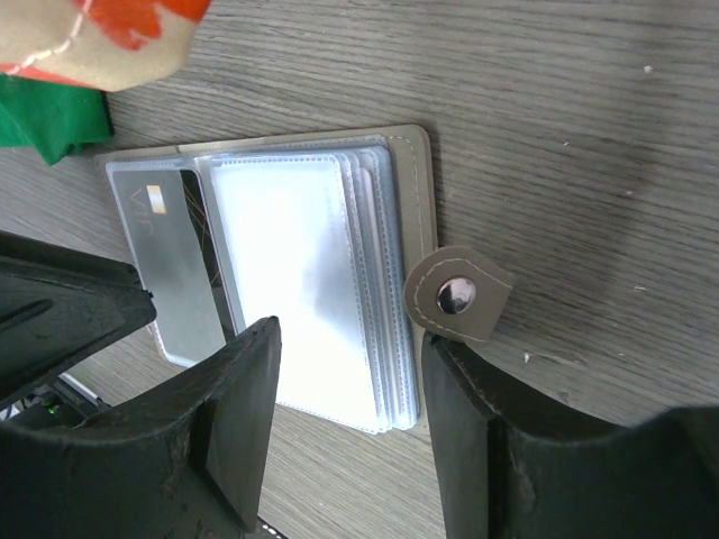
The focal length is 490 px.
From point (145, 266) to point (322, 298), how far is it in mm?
97

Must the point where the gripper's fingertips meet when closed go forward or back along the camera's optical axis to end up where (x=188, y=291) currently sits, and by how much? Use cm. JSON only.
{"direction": "forward", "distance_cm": 4.9}

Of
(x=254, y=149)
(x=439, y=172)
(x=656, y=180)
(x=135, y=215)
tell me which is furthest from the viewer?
(x=135, y=215)

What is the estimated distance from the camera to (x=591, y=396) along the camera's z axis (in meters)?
0.133

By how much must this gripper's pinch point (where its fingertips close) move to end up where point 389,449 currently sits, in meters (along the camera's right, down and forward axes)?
(0.015, 0.050, 0.038)

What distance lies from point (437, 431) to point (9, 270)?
0.478 feet

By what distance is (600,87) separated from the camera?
104mm

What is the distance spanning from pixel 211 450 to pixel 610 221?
9.9 centimetres

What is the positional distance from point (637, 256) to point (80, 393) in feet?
1.212

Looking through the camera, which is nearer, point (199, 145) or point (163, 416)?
point (163, 416)

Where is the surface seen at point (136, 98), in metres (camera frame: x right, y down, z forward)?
(-0.088, -0.067, 0.191)

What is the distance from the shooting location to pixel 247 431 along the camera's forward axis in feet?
0.344

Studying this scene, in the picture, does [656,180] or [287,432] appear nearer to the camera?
[656,180]

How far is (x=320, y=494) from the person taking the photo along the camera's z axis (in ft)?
0.742

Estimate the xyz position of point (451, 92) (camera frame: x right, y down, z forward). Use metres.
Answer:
(0.023, -0.045, 0.123)

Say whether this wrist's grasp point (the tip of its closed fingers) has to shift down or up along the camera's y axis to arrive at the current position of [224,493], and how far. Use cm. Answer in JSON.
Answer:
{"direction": "down", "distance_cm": 2.0}

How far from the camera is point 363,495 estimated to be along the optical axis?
0.208 metres

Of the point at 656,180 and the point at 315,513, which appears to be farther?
the point at 315,513

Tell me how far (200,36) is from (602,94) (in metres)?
0.126

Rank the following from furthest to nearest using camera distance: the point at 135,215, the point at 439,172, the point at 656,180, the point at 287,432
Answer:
the point at 287,432, the point at 135,215, the point at 439,172, the point at 656,180

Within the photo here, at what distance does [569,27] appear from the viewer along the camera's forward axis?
0.104m

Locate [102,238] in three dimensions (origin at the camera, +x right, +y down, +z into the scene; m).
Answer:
(-0.131, -0.016, 0.247)

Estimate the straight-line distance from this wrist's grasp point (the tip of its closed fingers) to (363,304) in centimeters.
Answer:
1.0

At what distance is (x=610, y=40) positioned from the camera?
3.95 inches

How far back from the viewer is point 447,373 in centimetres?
10.6

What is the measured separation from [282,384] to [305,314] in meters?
0.037

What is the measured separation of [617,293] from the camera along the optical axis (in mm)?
119
